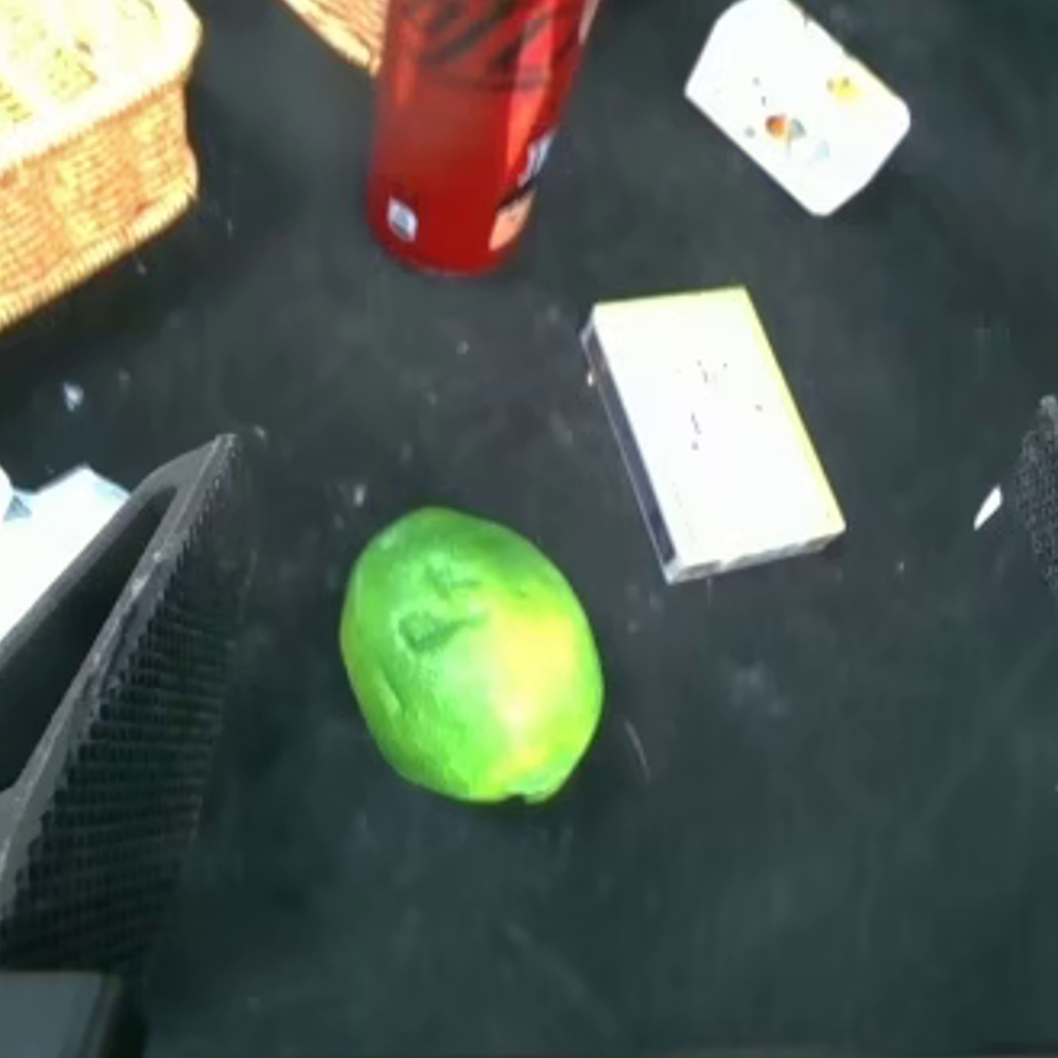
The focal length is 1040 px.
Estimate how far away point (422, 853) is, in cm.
28.7
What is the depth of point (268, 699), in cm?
29.4
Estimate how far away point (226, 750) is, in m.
0.28
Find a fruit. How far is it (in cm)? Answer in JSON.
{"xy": [467, 657], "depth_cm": 25.3}
